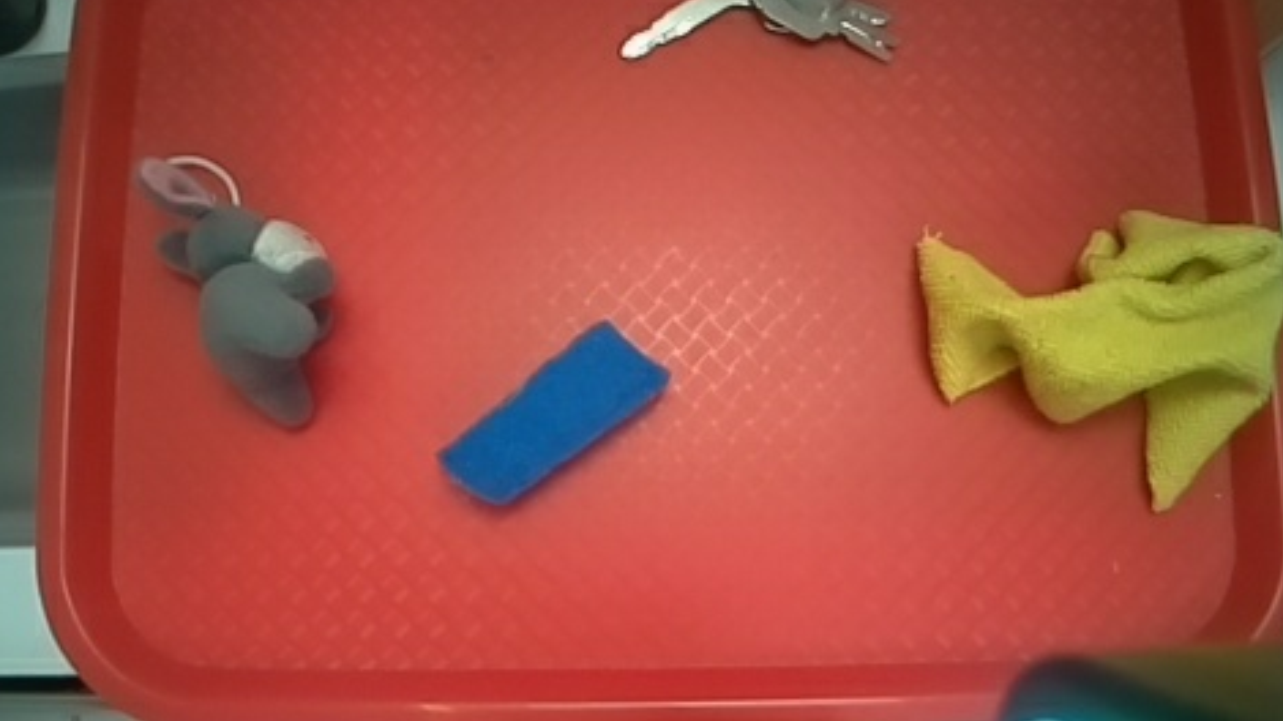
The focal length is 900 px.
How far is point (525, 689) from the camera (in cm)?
28.3
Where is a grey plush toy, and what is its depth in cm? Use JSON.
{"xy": [255, 296], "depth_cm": 26.6}
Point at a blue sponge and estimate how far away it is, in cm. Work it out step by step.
Location: (555, 416)
Endpoints: (466, 489), (639, 351)
Apparent size = √((639 - 466)² + (489 - 351)²) = 221 px
Actual size ≈ 7.1 cm
Distance = focal length · actual size / apparent size = 900 · 7.1 / 221 = 28.9 cm
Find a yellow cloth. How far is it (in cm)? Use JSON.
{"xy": [1123, 342], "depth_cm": 28.5}
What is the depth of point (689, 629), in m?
0.293
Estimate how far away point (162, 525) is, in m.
0.292
